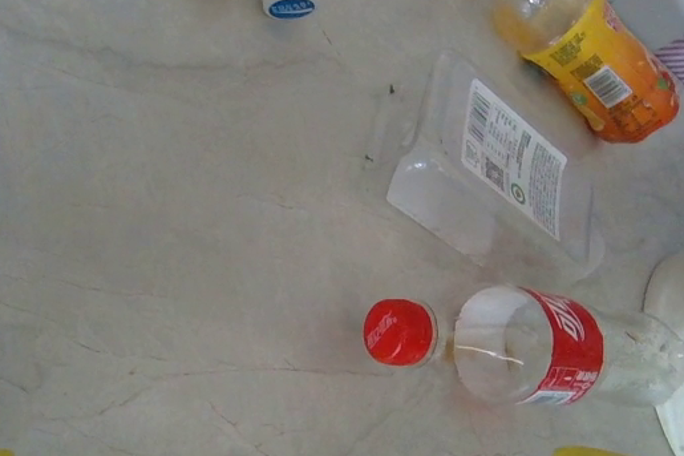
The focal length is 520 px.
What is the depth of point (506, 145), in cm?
28.5
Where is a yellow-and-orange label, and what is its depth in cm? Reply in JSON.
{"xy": [614, 81], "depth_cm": 38.7}
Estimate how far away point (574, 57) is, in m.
0.379
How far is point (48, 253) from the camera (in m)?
0.198
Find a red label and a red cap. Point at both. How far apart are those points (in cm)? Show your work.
Red label: pixel (573, 374), depth: about 25.6 cm
Red cap: pixel (399, 331), depth: about 22.5 cm
Offset across the image: about 9.7 cm
Depth offset = 25.6 - 22.5 = 3.1 cm
Straight-line distance = sqrt(offset across the image^2 + depth offset^2) = sqrt(9.7^2 + 3.1^2) = 10.2 cm
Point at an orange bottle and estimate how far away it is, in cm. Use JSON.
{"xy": [553, 12], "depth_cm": 36.7}
